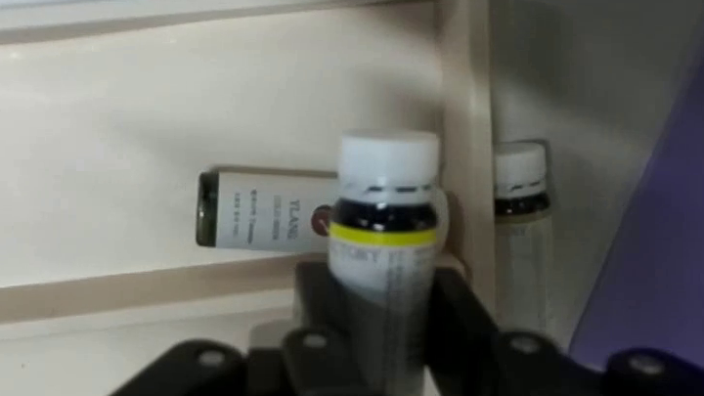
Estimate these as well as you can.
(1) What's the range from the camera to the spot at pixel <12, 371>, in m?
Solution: about 0.230 m
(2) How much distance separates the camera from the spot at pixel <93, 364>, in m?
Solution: about 0.235 m
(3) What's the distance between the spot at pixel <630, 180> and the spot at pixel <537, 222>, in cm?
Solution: about 4.7 cm
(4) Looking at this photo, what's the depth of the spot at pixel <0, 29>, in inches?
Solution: about 7.7 in
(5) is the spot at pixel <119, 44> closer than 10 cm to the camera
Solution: no
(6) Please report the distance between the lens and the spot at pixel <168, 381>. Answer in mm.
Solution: about 109 mm
